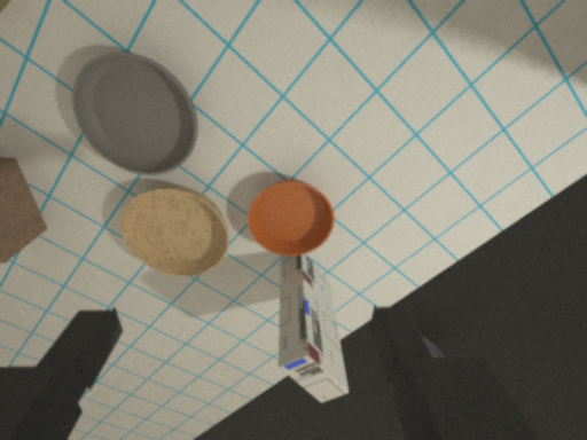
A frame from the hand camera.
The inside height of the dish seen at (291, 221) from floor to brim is 0.014 m.
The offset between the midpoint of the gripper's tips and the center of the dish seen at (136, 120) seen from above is 0.095 m.
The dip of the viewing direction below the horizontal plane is 58 degrees.
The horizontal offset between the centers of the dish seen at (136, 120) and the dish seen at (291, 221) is 0.133 m.
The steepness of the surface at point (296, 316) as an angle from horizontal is 90 degrees.
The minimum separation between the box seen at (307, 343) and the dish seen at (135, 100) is 0.124 m.
